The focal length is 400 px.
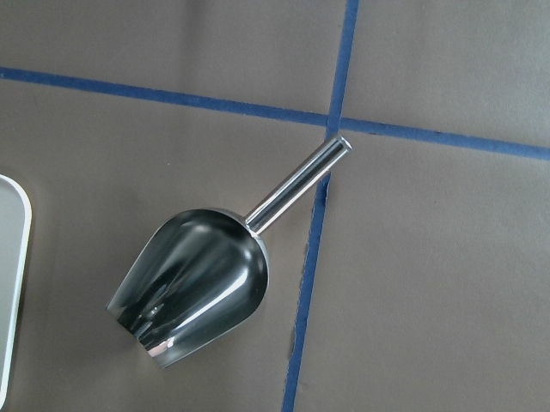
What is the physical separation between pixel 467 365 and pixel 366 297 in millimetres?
103

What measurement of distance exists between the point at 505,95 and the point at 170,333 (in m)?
0.338

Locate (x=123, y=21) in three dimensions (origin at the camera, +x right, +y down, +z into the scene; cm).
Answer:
(-13.1, -15.7, 33.9)

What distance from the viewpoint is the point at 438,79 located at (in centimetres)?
33.4

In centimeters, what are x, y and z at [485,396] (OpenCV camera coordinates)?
(17.8, 16.3, 33.6)

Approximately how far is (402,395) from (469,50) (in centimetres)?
29.7

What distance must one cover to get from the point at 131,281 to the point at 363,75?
0.254 metres

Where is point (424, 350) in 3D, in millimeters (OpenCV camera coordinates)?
(126, 124, 336)

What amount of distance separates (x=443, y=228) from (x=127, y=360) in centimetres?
29.2

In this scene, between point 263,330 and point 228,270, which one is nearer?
point 228,270

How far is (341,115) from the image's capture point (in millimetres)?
336

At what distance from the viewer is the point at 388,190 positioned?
1.101ft

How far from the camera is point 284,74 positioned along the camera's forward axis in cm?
33.7

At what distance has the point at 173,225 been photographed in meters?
0.303

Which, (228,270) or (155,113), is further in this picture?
(155,113)

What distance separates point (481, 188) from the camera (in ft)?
1.096

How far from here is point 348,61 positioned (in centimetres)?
33.5

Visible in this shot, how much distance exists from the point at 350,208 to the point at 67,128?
0.825 ft

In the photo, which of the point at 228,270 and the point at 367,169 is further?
the point at 367,169

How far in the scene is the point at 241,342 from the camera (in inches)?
13.37

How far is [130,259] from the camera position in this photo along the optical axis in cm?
34.1
